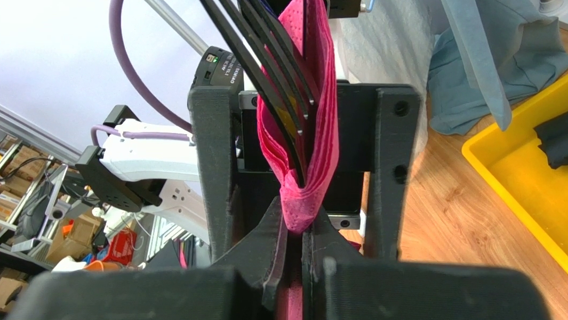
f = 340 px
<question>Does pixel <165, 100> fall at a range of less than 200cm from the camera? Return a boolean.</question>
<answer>True</answer>
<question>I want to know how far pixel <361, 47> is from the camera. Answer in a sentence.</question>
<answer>I'd say 51.2cm.</answer>
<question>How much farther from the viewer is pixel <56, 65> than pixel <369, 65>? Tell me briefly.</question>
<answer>About 19.5cm further away.</answer>
